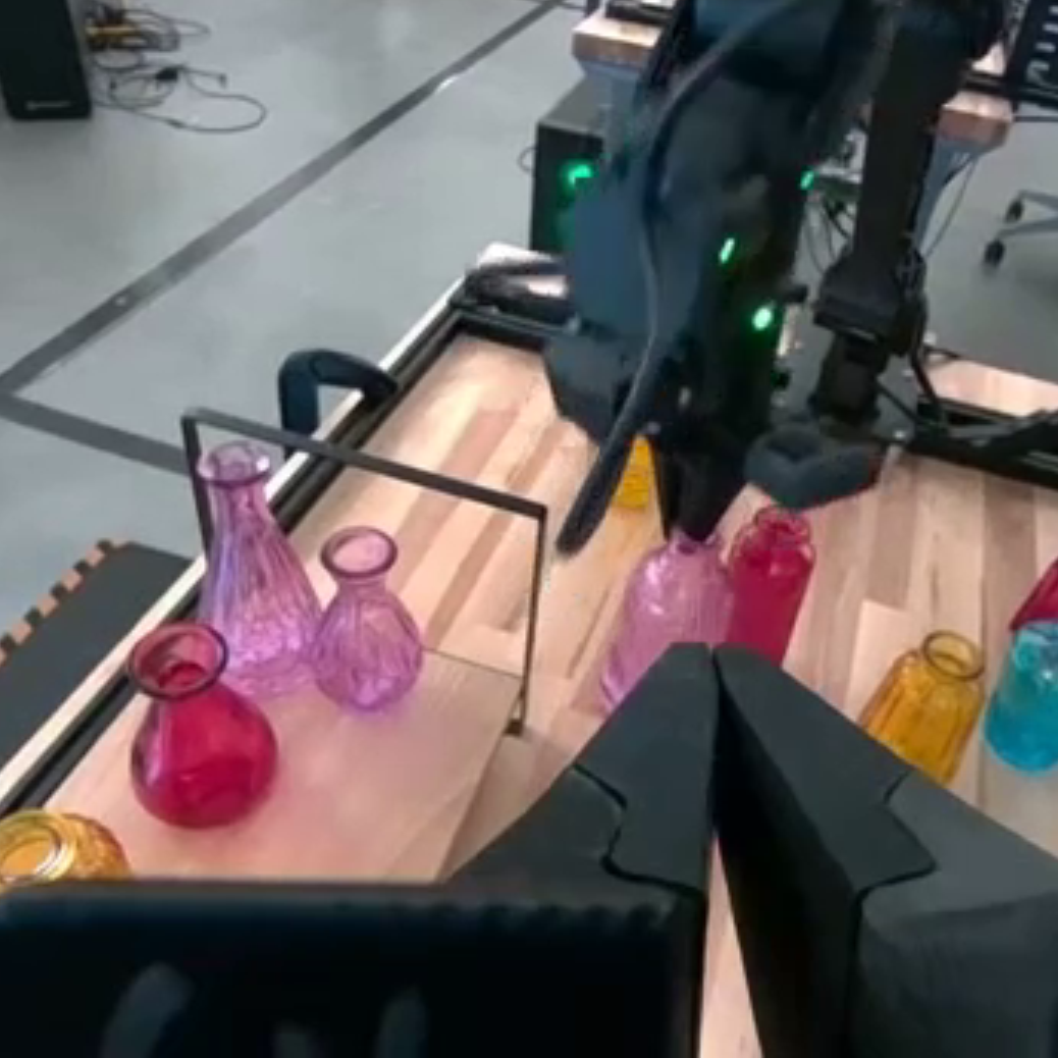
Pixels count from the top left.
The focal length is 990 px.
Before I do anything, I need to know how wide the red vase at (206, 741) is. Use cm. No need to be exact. 6 cm
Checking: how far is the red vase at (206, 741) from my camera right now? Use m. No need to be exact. 0.46 m
